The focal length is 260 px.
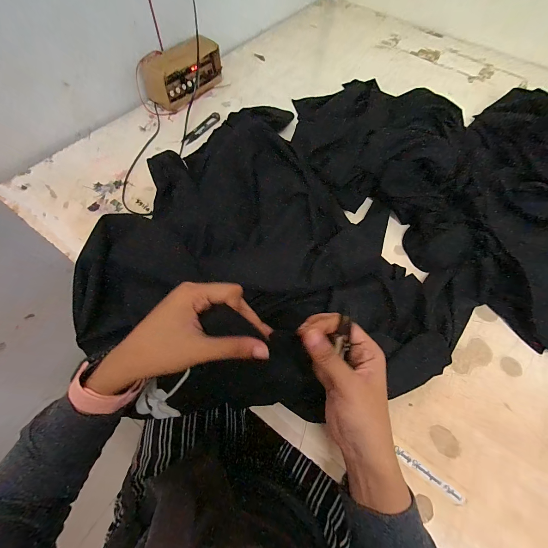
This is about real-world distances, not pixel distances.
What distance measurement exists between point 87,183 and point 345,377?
557mm

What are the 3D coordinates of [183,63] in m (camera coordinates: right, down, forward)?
(-0.199, -0.462, 0.577)

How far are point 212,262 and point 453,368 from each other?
0.380 metres

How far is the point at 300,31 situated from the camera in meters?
0.808

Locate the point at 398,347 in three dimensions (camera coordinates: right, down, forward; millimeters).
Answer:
(165, 98, 349)

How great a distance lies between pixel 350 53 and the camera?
763mm

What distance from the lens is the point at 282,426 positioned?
34.3 centimetres

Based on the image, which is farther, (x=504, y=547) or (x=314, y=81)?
(x=314, y=81)

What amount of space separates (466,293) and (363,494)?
0.327m

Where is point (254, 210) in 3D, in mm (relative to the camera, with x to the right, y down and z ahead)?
(-31, -98, 408)

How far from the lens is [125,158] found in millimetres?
527

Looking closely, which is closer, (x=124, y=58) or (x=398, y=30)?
(x=124, y=58)

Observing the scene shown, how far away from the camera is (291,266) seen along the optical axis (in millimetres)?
378

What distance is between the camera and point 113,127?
571 millimetres

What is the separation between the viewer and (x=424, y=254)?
45.8cm

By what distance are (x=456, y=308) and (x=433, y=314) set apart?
0.140 feet

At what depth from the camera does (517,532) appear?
0.980 ft

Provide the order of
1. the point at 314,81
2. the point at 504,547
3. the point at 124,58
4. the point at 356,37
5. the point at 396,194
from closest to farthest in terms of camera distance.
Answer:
the point at 504,547 < the point at 396,194 < the point at 124,58 < the point at 314,81 < the point at 356,37

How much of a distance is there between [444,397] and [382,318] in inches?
5.33

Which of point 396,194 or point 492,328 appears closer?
point 492,328

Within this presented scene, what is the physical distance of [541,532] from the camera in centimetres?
29.9

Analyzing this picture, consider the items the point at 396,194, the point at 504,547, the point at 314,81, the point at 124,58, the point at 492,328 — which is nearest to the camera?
the point at 504,547

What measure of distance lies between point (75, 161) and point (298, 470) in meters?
0.710
